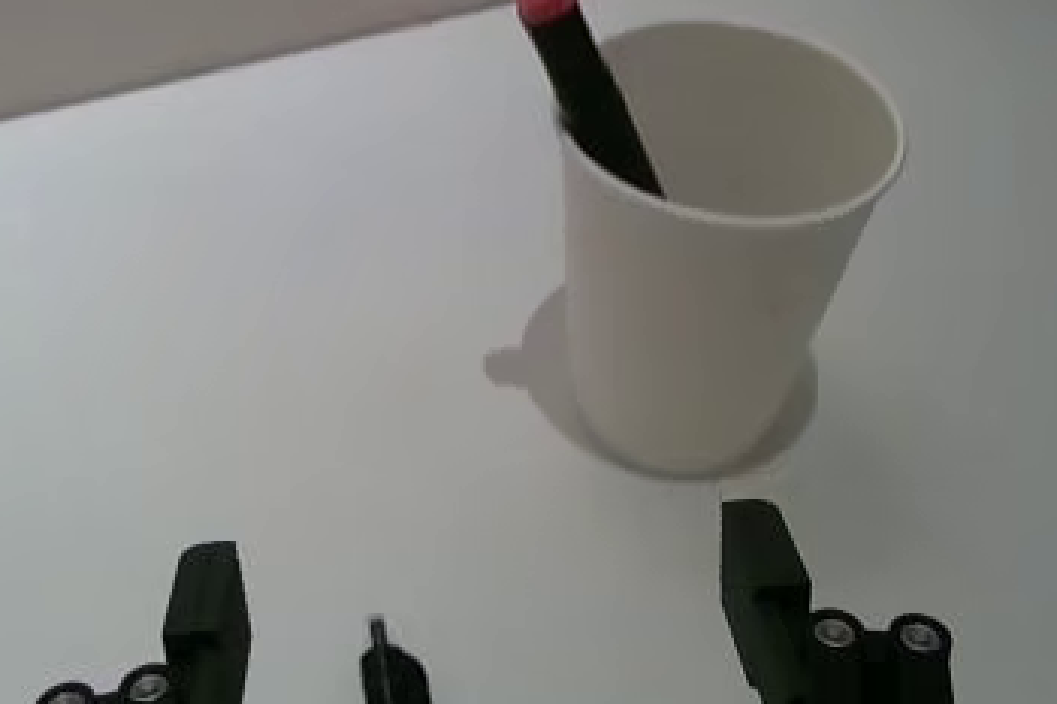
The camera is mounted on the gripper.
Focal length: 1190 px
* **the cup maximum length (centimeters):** 13.8
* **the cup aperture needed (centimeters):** 8.4
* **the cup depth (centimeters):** 32.2
